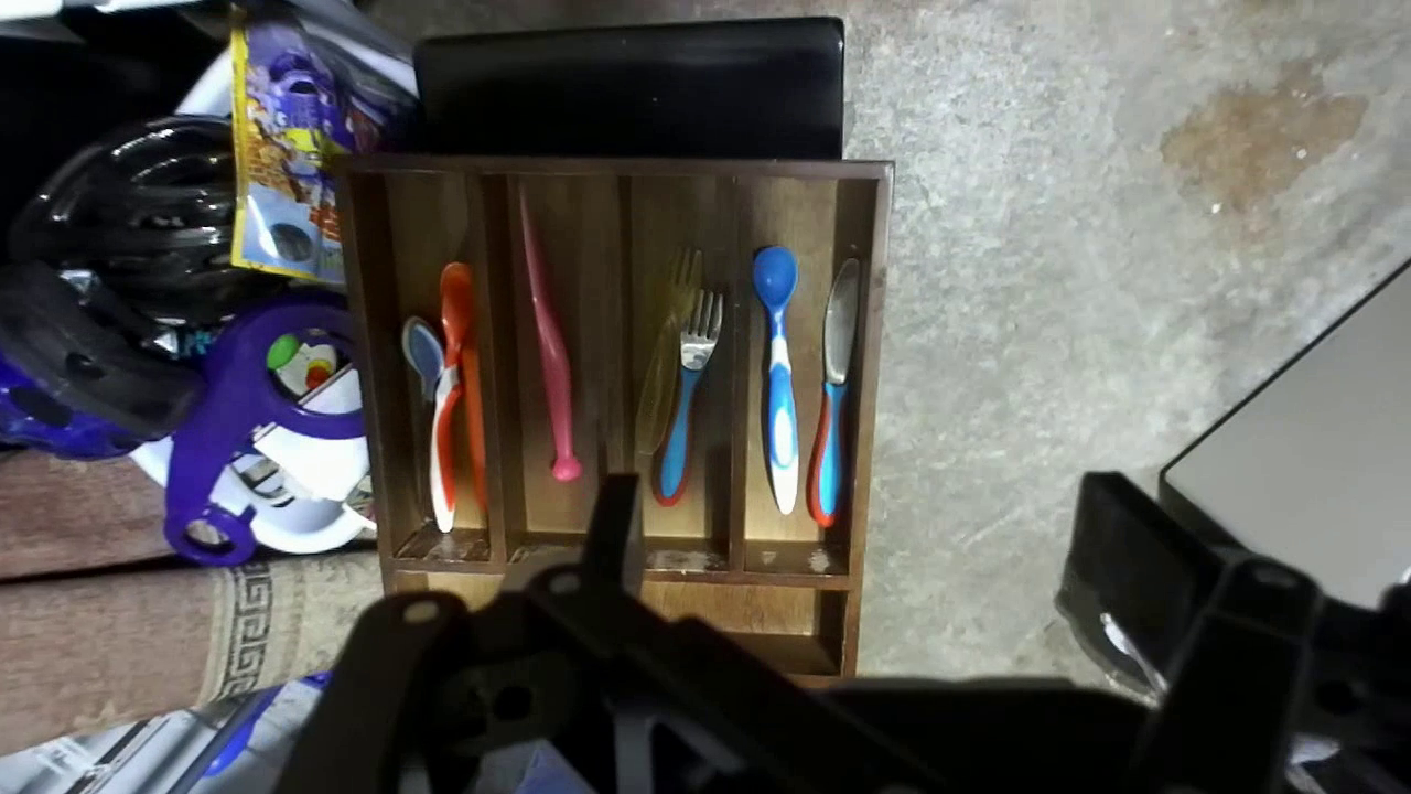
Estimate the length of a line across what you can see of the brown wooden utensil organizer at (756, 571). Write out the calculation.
True size ≈ 28.6 cm
Opposite edges: (367, 415), (872, 423)
Apparent size = √((872 − 367)² + (423 − 415)²) = 505 px
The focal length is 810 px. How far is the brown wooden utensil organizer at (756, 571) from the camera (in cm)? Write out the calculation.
Depth = focal length × true size / apparent size = 810 × 28.6 / 505 = 45.9 cm
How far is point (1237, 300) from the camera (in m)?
1.119
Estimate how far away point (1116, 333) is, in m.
1.142
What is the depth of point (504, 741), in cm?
11.4
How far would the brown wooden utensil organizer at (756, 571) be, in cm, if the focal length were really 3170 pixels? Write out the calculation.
Depth = focal length × true size / apparent size = 3170 × 28.6 / 505 = 179.5 cm
